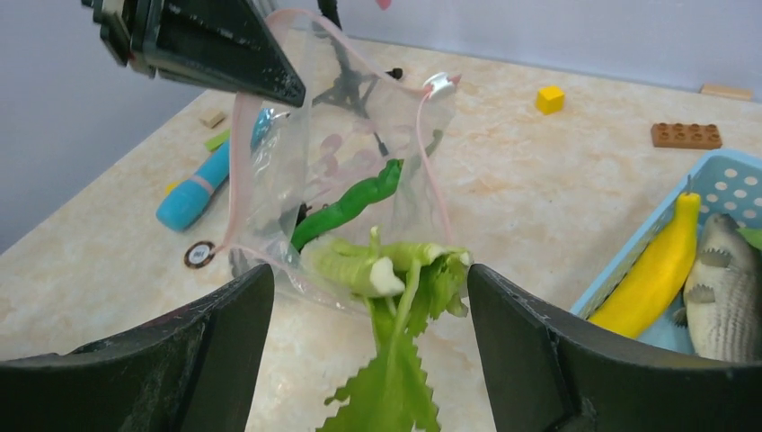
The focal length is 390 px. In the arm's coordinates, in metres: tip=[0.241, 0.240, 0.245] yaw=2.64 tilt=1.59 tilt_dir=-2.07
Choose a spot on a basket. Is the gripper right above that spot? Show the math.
Basket: pixel (726, 175)
Where the gripper would land: (385, 313)
Offset right in the image ≈ 0.286 m
Offset up in the image ≈ 0.169 m
Image right, in the arm's axes = (cos(yaw), sin(yaw)) = (cos(2.64), sin(2.64)) = (-0.877, 0.481)
Image up, in the arm's axes = (-sin(yaw), cos(yaw)) = (-0.481, -0.877)
Move = offset right · image right + offset up · image up = 0.286 · (-0.877, 0.481) + 0.169 · (-0.481, -0.877) = (-0.332, -0.011) m
Goal = tip + move = (0.241, 0.240) + (-0.332, -0.011) = (-0.091, 0.229) m
Length of the move = √((-0.332)² + (-0.011)²) = 0.332 m
Lined up (within 0.02 m)? 0.332 ≥ 0.02, so no
